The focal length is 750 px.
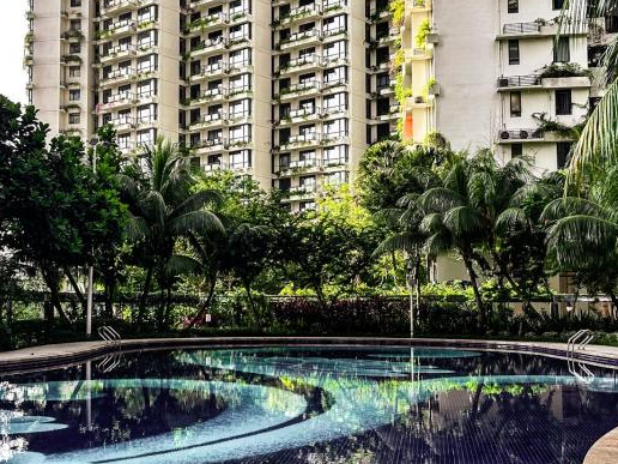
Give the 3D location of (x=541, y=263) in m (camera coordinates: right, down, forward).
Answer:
(7.44, 1.02, 25.19)

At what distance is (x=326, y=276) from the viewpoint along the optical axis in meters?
25.7

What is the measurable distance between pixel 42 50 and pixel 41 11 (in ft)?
10.4

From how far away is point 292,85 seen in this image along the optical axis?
175ft

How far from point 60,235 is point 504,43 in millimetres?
26789

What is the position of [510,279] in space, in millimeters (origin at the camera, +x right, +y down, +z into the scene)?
(6648, 1611, 25872)

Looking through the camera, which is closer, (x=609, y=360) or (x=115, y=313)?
(x=609, y=360)

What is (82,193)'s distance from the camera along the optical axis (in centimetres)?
1771

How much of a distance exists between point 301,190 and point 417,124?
12384 millimetres

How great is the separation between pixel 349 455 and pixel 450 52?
31939 millimetres

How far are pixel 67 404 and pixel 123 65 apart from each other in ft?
161

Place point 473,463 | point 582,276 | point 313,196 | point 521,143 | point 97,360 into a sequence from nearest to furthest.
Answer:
point 473,463 < point 97,360 < point 582,276 < point 521,143 < point 313,196

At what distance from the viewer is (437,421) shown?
10.2 meters

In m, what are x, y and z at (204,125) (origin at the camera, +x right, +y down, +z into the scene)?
(-7.65, -7.74, 53.95)

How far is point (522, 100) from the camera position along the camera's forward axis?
36970 millimetres

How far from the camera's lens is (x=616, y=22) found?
37598 mm

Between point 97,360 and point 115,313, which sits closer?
point 97,360

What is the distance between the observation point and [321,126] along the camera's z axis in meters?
51.5

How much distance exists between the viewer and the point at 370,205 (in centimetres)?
2850

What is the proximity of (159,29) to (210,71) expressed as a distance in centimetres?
478

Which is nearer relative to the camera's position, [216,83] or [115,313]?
[115,313]

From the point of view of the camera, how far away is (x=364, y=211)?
33.2 m

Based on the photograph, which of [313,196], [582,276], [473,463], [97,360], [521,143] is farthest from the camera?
[313,196]
